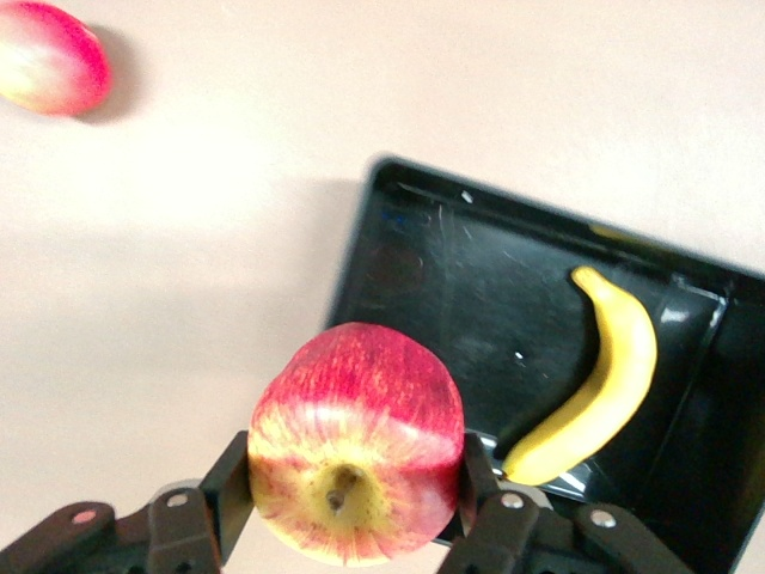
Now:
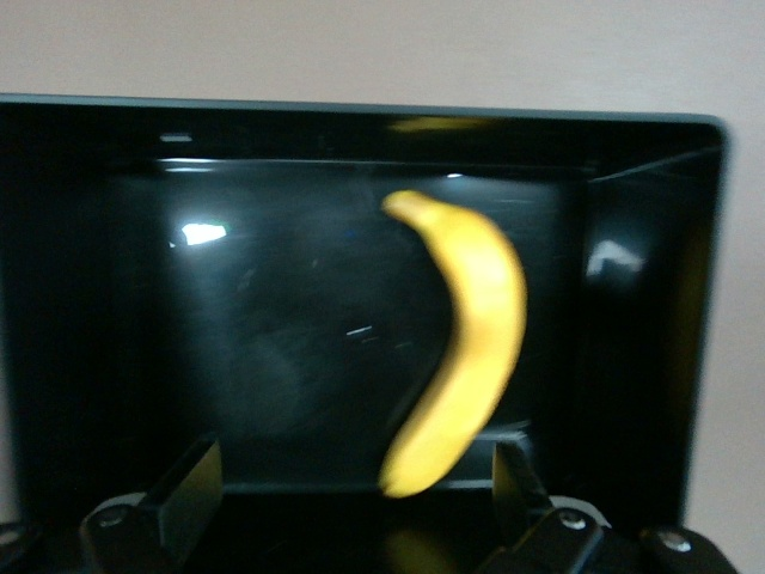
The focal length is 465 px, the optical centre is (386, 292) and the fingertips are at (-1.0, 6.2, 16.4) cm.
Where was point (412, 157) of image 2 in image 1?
[603, 243]
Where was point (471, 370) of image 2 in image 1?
[599, 410]
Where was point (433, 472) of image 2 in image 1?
[546, 475]
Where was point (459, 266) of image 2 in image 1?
[616, 334]
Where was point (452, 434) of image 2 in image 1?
[572, 452]
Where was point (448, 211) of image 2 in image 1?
[619, 293]
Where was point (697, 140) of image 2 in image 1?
out of view
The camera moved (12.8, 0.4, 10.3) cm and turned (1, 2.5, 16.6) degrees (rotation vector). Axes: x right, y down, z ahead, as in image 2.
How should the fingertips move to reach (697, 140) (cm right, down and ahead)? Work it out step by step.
Match in image 1: out of view, so can't triangulate
Depth by eye ≈ 21.8 cm
Right of the camera ≈ 14.8 cm
Down from the camera ≈ -7.2 cm
From the fingertips = (right, down, depth) − fingertips = (14.8, -7.2, 21.8) − (-1.0, 6.2, 16.4) = (15.8, -13.4, 5.4) cm
Between the fingers? no
